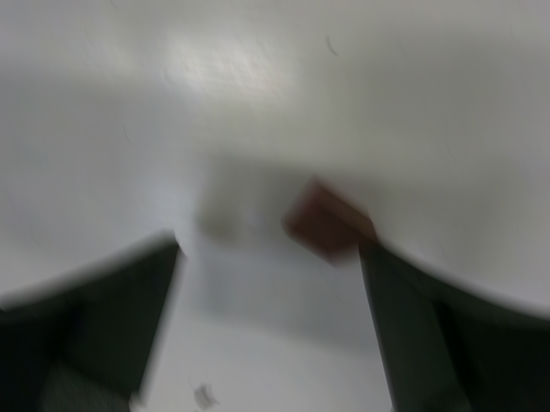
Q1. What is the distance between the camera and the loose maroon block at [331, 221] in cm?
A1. approximately 13.7 cm

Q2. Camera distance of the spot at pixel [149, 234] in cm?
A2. approximately 17.0 cm

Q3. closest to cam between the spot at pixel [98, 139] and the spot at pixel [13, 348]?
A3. the spot at pixel [13, 348]

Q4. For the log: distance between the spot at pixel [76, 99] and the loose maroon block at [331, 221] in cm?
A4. approximately 12.6 cm

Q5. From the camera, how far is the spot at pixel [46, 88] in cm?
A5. approximately 15.0 cm

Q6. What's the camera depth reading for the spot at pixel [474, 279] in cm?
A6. approximately 15.8 cm

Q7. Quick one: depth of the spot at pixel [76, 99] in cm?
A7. approximately 15.1 cm

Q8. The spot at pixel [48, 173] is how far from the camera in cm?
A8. approximately 16.5 cm

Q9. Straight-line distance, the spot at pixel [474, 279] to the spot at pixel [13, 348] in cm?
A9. approximately 17.0 cm

